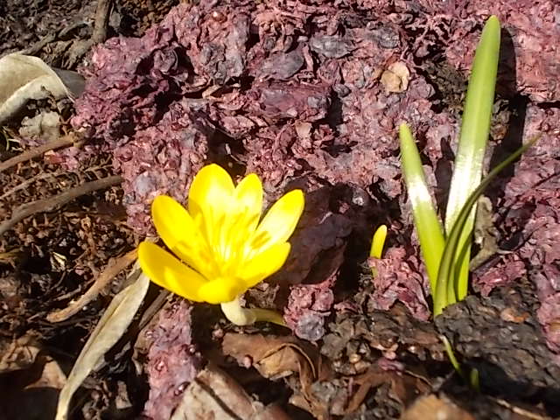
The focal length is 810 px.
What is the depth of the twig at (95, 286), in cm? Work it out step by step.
Opposite edges: (52, 322), (135, 252)
Real size ≈ 3.8 cm
Apparent size = sqrt((135 - 52)^2 + (322 - 252)^2) = 109 px
Distance from the camera = focal length * real size / apparent size = 810 * 3.8 / 109 = 28.2 cm
